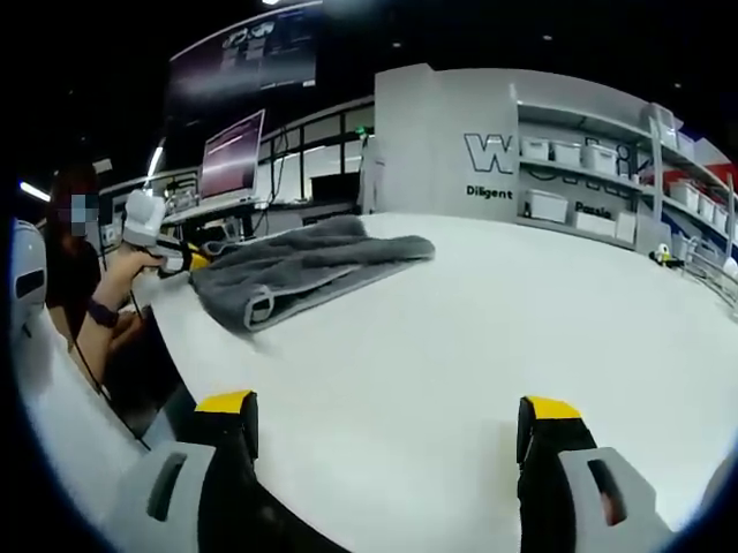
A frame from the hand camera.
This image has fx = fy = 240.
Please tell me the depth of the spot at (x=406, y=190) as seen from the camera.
275.9 cm
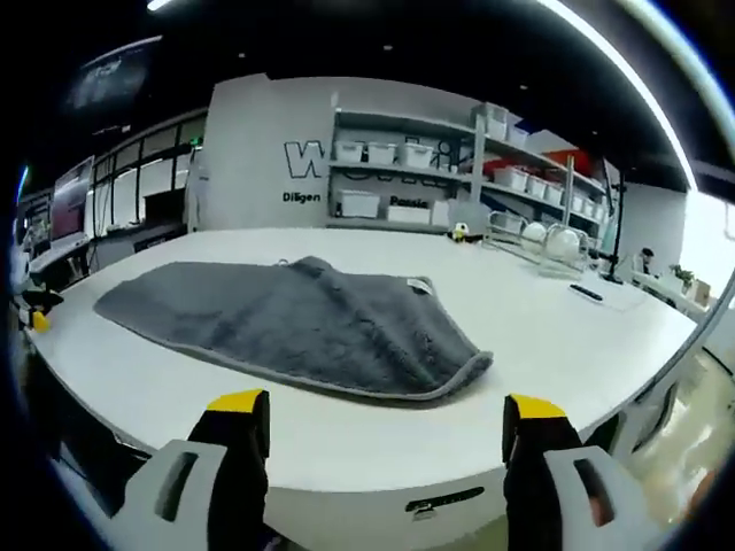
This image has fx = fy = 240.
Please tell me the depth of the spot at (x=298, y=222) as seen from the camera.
271.6 cm
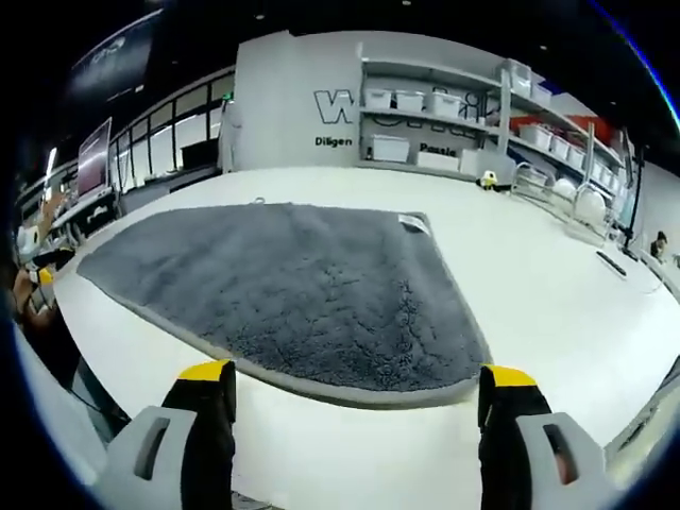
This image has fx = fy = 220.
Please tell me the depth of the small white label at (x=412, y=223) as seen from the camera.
32.4 cm
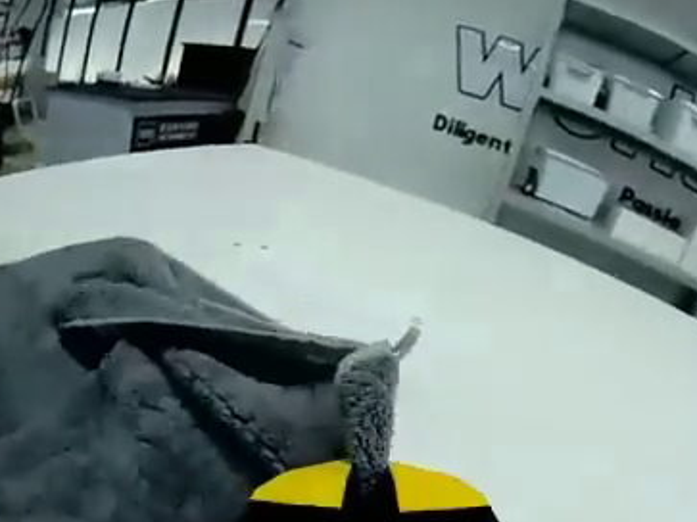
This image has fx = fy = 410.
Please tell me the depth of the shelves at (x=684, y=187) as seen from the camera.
187.5 cm
